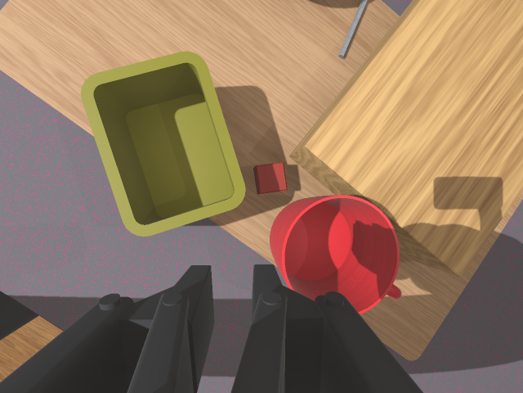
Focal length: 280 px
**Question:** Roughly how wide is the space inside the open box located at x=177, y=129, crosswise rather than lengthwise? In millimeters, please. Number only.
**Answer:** 75

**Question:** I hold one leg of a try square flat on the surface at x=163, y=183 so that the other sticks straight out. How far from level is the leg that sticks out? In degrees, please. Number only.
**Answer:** 90

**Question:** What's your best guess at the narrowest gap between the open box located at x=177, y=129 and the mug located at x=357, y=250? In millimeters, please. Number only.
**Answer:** 39

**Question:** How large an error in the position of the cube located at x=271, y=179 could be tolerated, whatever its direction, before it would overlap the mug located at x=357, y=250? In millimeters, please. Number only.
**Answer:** 14

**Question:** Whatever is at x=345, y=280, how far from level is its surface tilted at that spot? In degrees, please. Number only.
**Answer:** 87

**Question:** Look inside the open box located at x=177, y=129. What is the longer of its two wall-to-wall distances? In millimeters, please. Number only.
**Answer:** 104

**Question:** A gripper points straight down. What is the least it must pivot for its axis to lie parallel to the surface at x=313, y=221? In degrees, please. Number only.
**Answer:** 90

